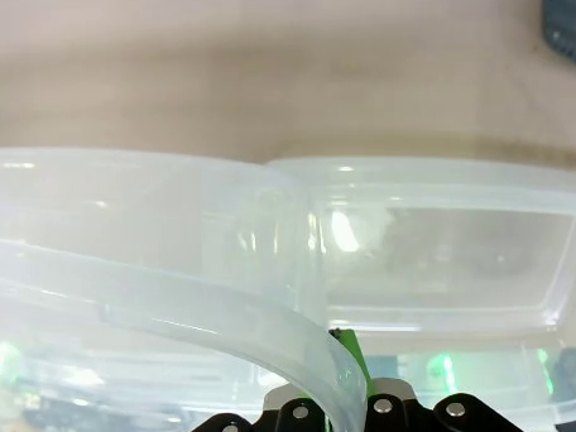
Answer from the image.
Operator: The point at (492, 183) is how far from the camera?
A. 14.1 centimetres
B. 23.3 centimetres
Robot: B
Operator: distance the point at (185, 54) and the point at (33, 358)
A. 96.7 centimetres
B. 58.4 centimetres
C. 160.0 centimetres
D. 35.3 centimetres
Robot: D
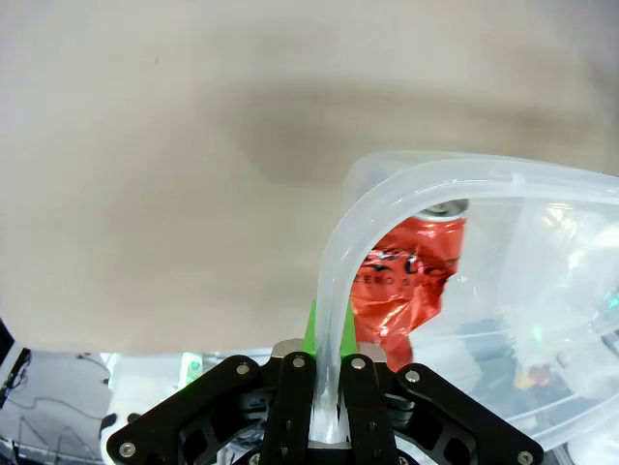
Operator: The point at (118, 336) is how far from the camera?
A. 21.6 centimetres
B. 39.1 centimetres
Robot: B
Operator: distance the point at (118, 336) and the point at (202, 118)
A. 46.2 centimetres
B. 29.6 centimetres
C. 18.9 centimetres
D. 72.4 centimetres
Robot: B
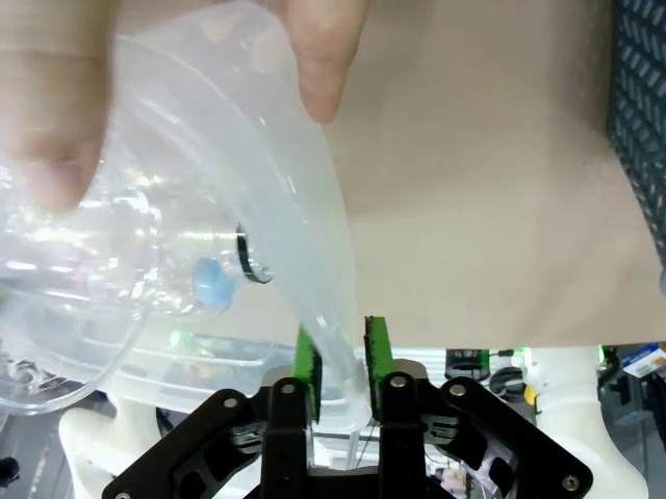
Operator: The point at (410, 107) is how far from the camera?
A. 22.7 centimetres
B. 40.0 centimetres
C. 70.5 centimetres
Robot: A
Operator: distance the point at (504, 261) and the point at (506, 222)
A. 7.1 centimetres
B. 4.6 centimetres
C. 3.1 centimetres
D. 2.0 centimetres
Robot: B
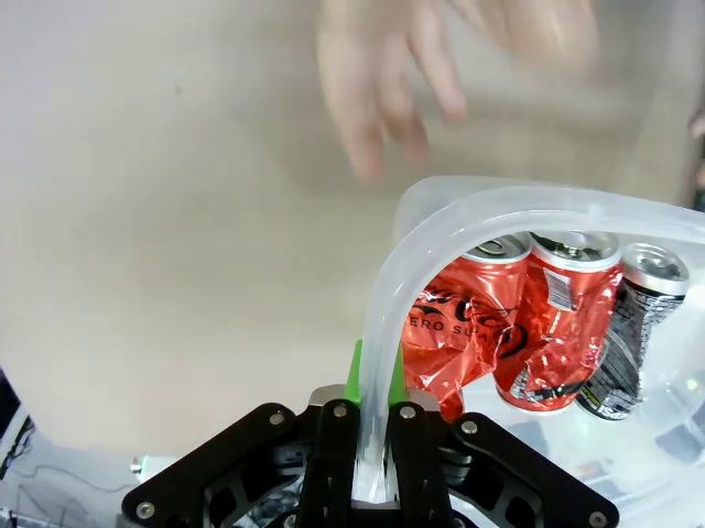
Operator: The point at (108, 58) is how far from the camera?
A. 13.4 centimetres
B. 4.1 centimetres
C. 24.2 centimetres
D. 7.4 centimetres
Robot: C
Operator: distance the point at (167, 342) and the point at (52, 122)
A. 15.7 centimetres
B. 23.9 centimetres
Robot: B
